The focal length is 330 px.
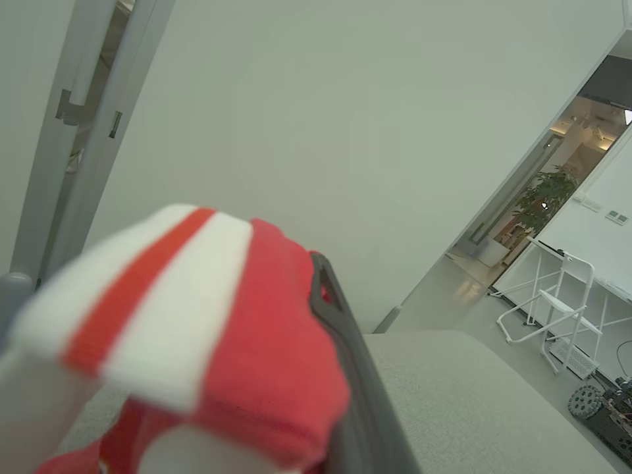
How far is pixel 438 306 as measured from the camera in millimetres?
2257

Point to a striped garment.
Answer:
(170, 315)

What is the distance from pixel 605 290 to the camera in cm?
239.5

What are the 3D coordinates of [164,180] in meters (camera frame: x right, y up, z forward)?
(-0.227, 0.085, 0.484)

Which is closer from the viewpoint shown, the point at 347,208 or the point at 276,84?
the point at 276,84

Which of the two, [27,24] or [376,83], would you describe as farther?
[376,83]

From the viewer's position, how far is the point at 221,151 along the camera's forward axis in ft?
1.663

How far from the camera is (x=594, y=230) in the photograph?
265.6 cm

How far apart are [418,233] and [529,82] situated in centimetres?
39.9

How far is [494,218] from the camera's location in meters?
3.959

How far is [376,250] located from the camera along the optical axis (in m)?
0.822

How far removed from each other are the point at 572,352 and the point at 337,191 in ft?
8.472

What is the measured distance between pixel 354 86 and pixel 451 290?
8.150ft

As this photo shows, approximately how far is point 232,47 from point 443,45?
14.38 inches

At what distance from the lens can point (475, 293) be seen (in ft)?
9.431

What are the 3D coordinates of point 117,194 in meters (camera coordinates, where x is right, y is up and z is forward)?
(-0.285, 0.062, 0.455)

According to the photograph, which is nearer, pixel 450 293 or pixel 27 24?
pixel 27 24

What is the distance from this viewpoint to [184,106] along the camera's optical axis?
0.448m
